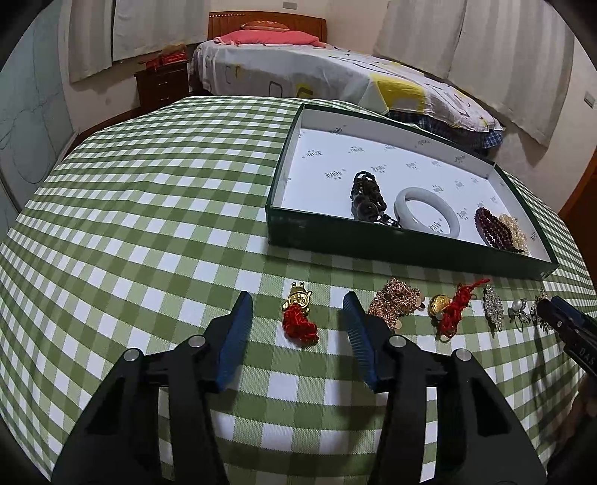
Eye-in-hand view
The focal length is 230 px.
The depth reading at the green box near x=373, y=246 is 14cm.
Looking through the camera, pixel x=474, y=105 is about 94cm away.
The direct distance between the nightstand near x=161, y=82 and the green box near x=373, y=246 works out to 212cm.
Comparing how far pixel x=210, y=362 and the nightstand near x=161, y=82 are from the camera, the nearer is pixel x=210, y=362.
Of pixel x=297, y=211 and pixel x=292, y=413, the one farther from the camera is pixel x=297, y=211.
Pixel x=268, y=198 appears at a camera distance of 14cm.
